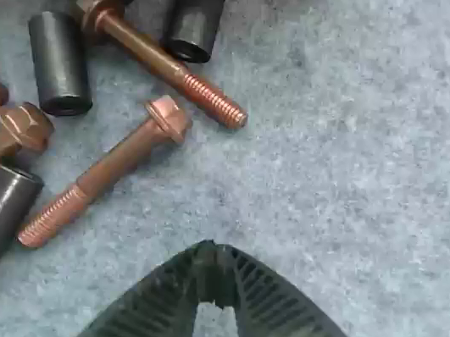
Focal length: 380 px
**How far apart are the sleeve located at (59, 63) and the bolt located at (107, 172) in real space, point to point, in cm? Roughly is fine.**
4 cm

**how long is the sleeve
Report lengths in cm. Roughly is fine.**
4 cm

